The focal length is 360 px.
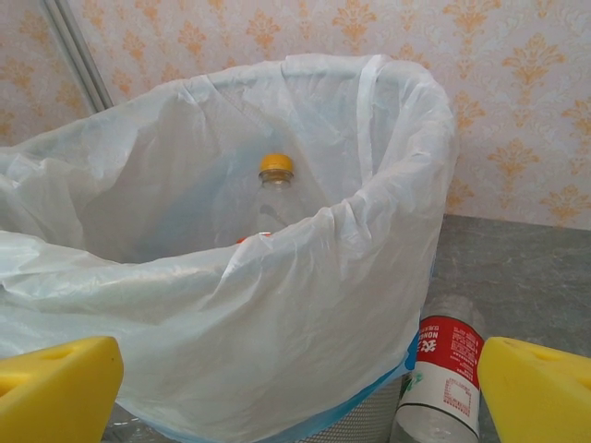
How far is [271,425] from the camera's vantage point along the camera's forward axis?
165mm

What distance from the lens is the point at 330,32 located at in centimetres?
49.7

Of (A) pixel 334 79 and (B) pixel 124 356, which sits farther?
(A) pixel 334 79

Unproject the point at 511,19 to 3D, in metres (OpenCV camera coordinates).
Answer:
(0.238, -0.223, 0.401)

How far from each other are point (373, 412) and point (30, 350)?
0.20m

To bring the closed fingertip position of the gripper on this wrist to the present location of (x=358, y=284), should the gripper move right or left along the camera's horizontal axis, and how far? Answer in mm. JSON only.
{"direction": "right", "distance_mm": 19}

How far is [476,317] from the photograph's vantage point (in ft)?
1.13

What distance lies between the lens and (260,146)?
0.34 m

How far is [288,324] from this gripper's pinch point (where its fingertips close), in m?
0.03

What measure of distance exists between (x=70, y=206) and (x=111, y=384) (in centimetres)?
16.9

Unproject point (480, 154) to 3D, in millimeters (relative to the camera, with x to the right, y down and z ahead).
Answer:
(251, -89, 498)

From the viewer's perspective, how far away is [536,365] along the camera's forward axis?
7.4 centimetres

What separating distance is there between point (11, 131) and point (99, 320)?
2.395 ft

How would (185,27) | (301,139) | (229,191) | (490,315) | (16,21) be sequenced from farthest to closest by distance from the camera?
(16,21) → (185,27) → (490,315) → (229,191) → (301,139)

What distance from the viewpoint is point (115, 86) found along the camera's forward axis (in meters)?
0.75

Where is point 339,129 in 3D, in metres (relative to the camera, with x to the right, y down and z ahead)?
(0.033, -0.074, 0.301)

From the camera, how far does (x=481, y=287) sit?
1.427ft

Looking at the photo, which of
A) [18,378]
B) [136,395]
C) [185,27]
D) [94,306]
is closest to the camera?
[18,378]

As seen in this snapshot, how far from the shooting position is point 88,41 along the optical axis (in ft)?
2.33

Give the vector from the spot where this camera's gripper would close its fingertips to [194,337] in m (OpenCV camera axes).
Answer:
(-0.034, 0.003, 0.022)

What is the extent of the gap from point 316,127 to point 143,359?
23.8cm

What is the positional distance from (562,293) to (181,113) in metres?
0.45

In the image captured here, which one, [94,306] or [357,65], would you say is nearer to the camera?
[94,306]

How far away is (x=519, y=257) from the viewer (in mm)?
465

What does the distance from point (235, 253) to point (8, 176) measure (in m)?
0.15

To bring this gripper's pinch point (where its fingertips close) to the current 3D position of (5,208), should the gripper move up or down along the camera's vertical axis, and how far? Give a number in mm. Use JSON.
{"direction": "up", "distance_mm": 40}

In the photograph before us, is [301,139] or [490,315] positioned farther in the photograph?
[490,315]
